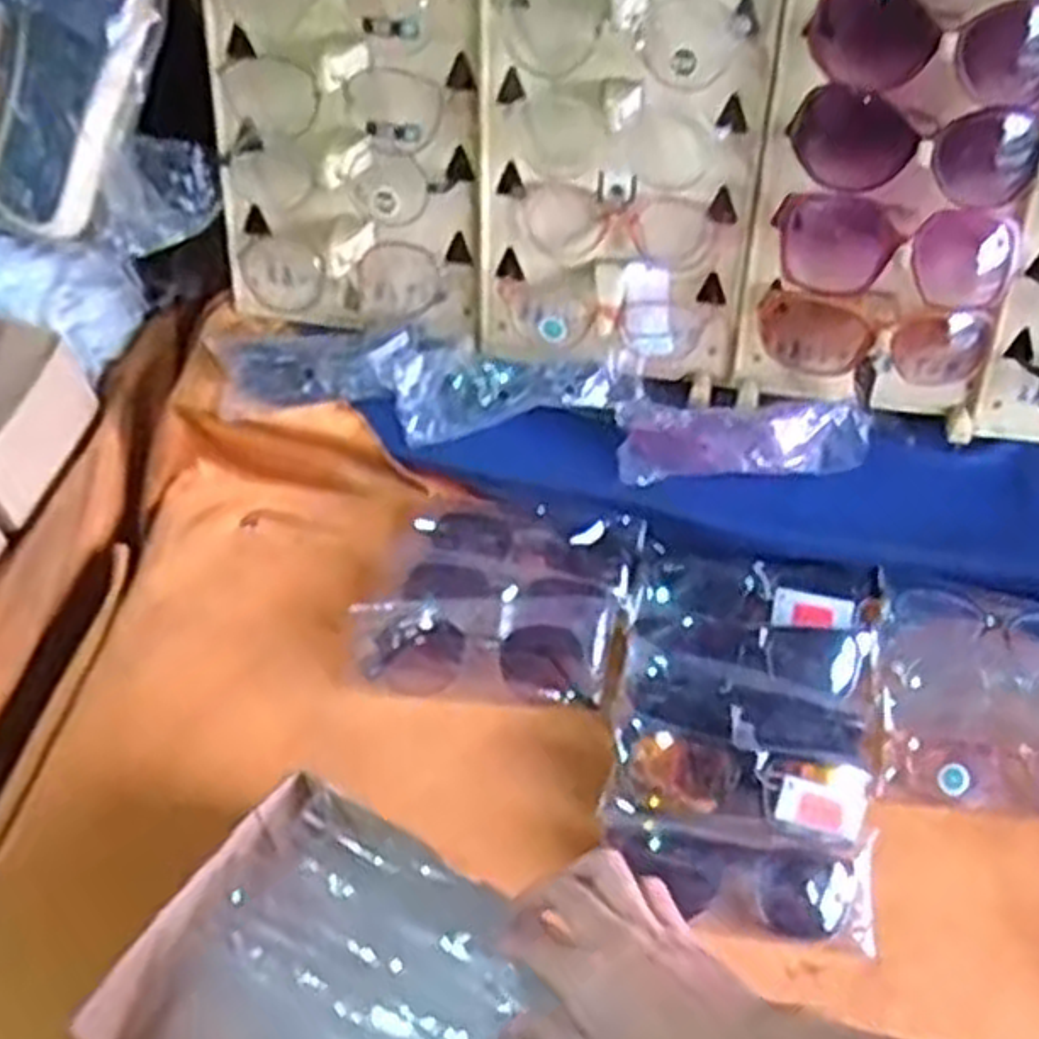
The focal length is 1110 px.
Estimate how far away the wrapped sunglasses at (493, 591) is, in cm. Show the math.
Edge pixels: (352, 611), (624, 611)
Actual size ≈ 16.9 cm
Apparent size = 624 − 352 = 272 px
Depth = focal length × actual size / apparent size = 1110 × 16.9 / 272 = 69.0 cm
